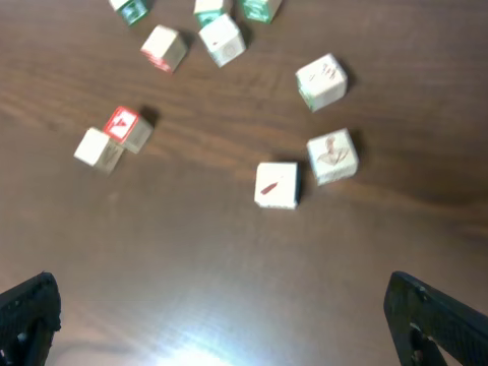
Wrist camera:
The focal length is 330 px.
(1) Is the block at [322, 80] to the gripper's left or to its right?
Solution: That's right.
(2) how far till the fingertips are even with the block at [322, 80]
Report lengths in centimetres.
Solution: 20.8 centimetres.
